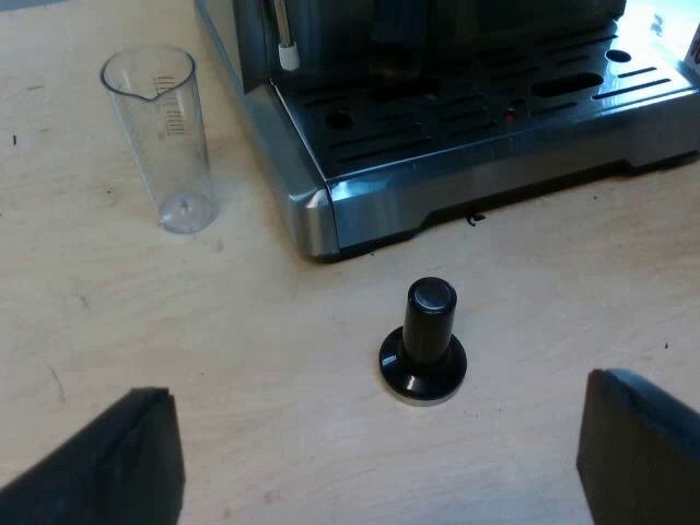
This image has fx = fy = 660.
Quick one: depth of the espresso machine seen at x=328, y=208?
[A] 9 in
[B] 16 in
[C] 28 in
[B]
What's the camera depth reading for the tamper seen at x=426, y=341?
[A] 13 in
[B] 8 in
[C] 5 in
[A]
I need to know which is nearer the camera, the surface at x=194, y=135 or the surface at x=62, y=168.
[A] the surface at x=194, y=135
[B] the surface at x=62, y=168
[A]
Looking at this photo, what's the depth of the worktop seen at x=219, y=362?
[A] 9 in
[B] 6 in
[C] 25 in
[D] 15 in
[D]
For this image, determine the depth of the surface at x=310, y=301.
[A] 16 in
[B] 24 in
[A]
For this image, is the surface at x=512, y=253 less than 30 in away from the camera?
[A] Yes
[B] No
[A]
